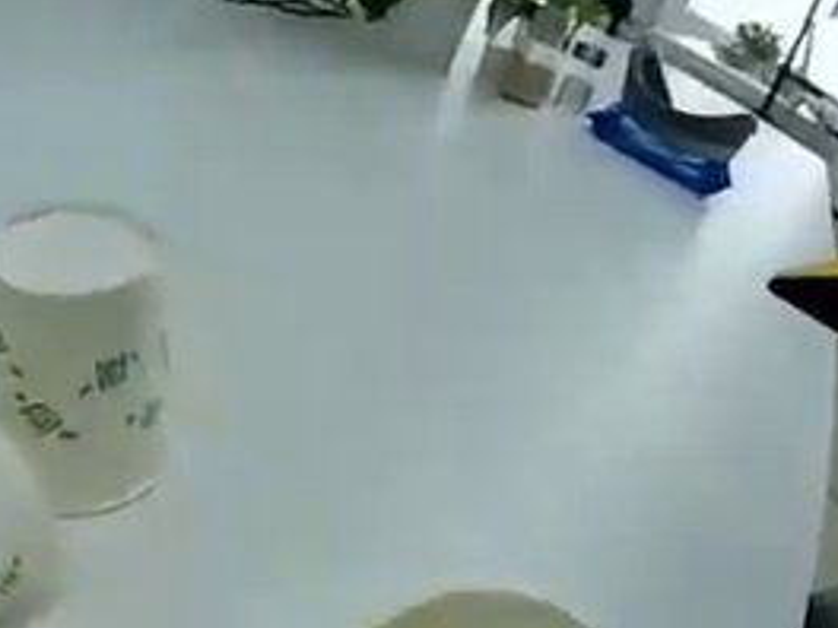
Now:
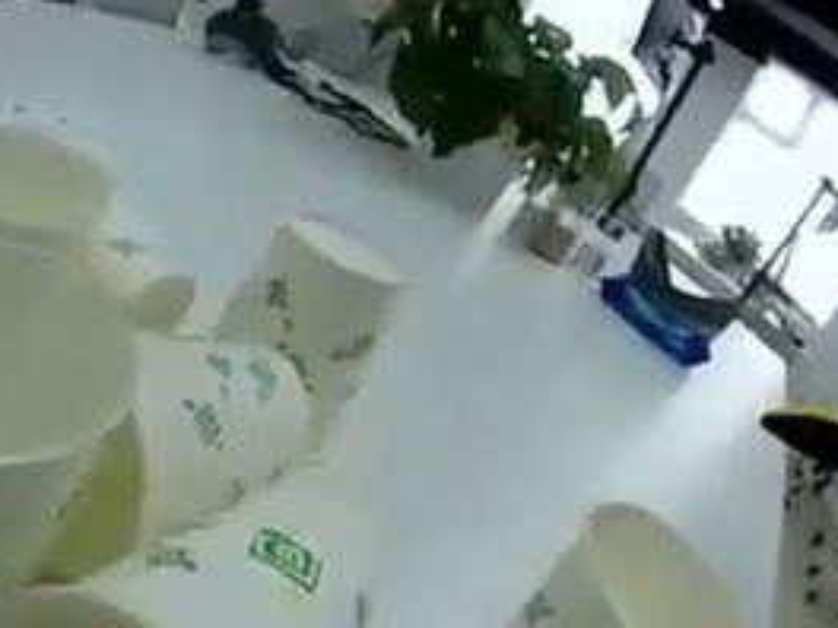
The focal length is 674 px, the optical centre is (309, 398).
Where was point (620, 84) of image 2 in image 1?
out of view
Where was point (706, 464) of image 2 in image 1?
[734, 324]
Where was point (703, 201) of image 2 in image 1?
[711, 2]
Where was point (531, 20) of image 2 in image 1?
out of view
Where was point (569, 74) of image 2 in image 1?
out of view
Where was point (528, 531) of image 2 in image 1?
[458, 509]
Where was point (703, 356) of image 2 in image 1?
[722, 182]
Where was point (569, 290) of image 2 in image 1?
[556, 134]
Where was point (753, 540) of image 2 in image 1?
[800, 417]
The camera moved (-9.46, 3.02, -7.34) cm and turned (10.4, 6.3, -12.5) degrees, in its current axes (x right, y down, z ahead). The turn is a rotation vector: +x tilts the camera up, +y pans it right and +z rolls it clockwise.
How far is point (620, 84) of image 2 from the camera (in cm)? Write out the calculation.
In image 1: out of view, so can't triangulate
Estimated depth ≈ 75.3 cm
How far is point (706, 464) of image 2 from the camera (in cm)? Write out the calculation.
In image 1: (734, 324)
Lens distortion: too large to triangulate
Estimated depth ≈ 53.2 cm
